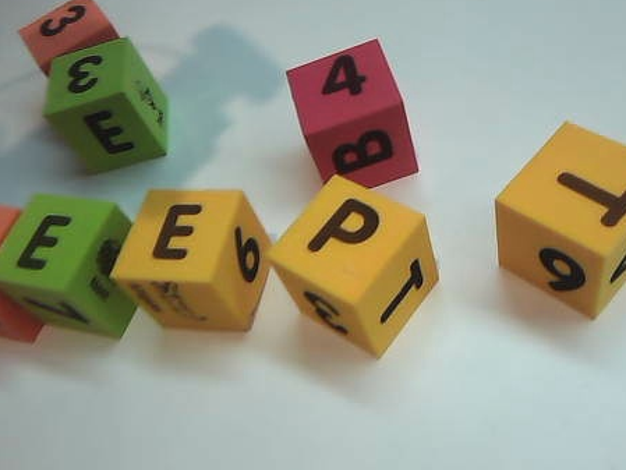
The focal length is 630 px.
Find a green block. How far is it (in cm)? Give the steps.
Pixel: (108, 106)
Opposite edges: (50, 123), (161, 90)
Size in pixels = √((161 - 50)² + (123 - 90)²) = 116 px
Real size ≈ 7.2 cm
Distance from the camera = focal length × real size / size in pixels = 630 × 7.2 / 116 = 39.1 cm
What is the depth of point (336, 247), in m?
0.264
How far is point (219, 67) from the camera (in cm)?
42.7
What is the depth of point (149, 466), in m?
0.286
